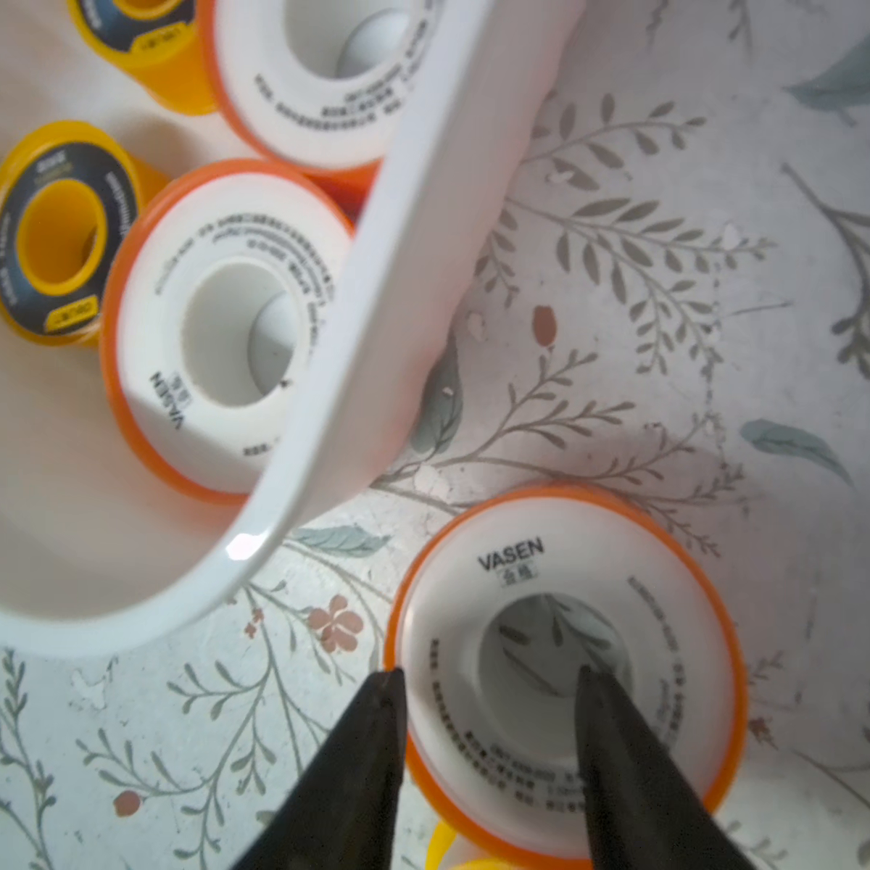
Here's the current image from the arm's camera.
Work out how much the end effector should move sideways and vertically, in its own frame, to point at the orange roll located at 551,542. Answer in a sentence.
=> The gripper should go 12 mm right and 25 mm up.
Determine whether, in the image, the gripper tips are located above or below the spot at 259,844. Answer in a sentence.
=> The gripper tips appear above the spot at 259,844 in the image.
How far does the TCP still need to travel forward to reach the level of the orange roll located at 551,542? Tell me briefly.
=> Around 14 mm forward.
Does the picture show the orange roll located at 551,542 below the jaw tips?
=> No.
